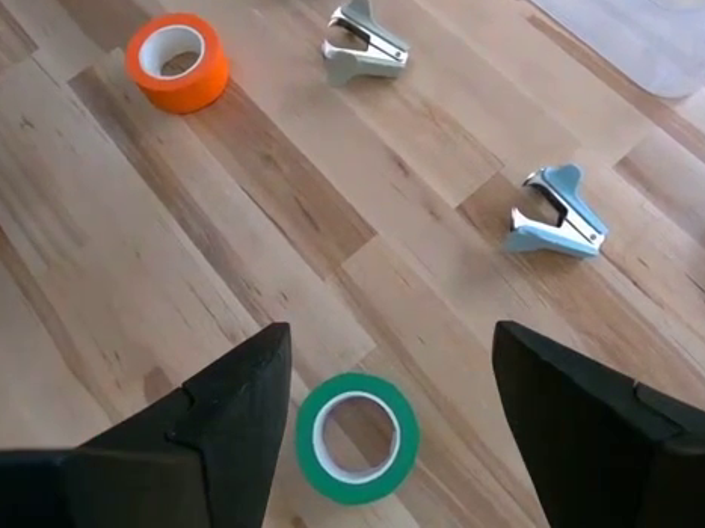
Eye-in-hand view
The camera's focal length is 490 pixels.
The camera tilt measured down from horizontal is 73 deg.
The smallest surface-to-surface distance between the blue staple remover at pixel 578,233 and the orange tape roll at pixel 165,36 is 8 in.
